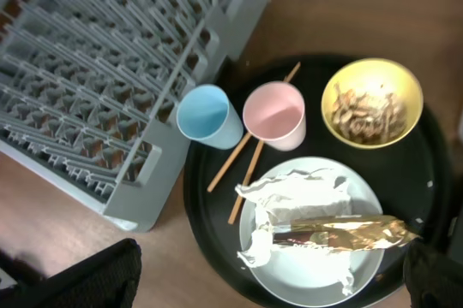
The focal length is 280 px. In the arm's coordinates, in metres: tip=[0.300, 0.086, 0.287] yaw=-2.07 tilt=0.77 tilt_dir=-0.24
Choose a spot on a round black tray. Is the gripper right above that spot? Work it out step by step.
Round black tray: pixel (404, 169)
Spot straight below the gripper: (322, 245)
Offset right in the image ≈ 0.107 m
Offset up in the image ≈ 0.094 m
Image right, in the arm's axes = (cos(yaw), sin(yaw)) = (cos(-2.07), sin(-2.07)) = (-0.479, -0.878)
Image up, in the arm's axes = (-sin(yaw), cos(yaw)) = (0.878, -0.479)
Move = offset right × image right + offset up × image up = 0.107 × (-0.479, -0.878) + 0.094 × (0.878, -0.479) = (0.031, -0.139) m
Goal = tip + move = (0.300, 0.086) + (0.031, -0.139) = (0.331, -0.053) m
Distance to move = √(0.031² + (-0.139)²) = 0.142 m
Lined up (within 0.02 m)? 0.142 ≥ 0.02, so no
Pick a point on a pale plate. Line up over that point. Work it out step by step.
Pale plate: pixel (299, 282)
Spot straight below the gripper: (322, 245)
Offset right in the image ≈ -0.033 m
Offset up in the image ≈ -0.046 m
Image right, in the arm's axes = (cos(yaw), sin(yaw)) = (cos(-2.07), sin(-2.07)) = (-0.479, -0.878)
Image up, in the arm's axes = (-sin(yaw), cos(yaw)) = (0.878, -0.479)
Move = offset right × image right + offset up × image up = -0.033 × (-0.479, -0.878) + (-0.046) × (0.878, -0.479) = (-0.025, 0.051) m
Goal = tip + move = (0.300, 0.086) + (-0.025, 0.051) = (0.275, 0.137) m
Distance to move = √((-0.025)² + 0.051²) = 0.057 m
Lined up before moving (within 0.02 m)? 0.057 ≥ 0.02, so no
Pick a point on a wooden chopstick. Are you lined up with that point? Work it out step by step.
Wooden chopstick: pixel (297, 67)
Spot straight below the gripper: (322, 245)
Offset right in the image ≈ -0.028 m
Offset up in the image ≈ 0.266 m
Image right, in the arm's axes = (cos(yaw), sin(yaw)) = (cos(-2.07), sin(-2.07)) = (-0.479, -0.878)
Image up, in the arm's axes = (-sin(yaw), cos(yaw)) = (0.878, -0.479)
Move = offset right × image right + offset up × image up = -0.028 × (-0.479, -0.878) + 0.266 × (0.878, -0.479) = (0.247, -0.103) m
Goal = tip + move = (0.300, 0.086) + (0.247, -0.103) = (0.547, -0.017) m
Distance to move = √(0.247² + (-0.103)²) = 0.268 m
Lined up (within 0.02 m)? 0.268 ≥ 0.02, so no
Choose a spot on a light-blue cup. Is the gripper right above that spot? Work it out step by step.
Light-blue cup: pixel (209, 124)
Spot straight below the gripper: (322, 245)
Offset right in the image ≈ -0.155 m
Offset up in the image ≈ 0.168 m
Image right, in the arm's axes = (cos(yaw), sin(yaw)) = (cos(-2.07), sin(-2.07)) = (-0.479, -0.878)
Image up, in the arm's axes = (-sin(yaw), cos(yaw)) = (0.878, -0.479)
Move = offset right × image right + offset up × image up = -0.155 × (-0.479, -0.878) + 0.168 × (0.878, -0.479) = (0.222, 0.056) m
Goal = tip + move = (0.300, 0.086) + (0.222, 0.056) = (0.522, 0.142) m
Distance to move = √(0.222² + 0.056²) = 0.229 m
Lined up (within 0.02 m)? 0.229 ≥ 0.02, so no
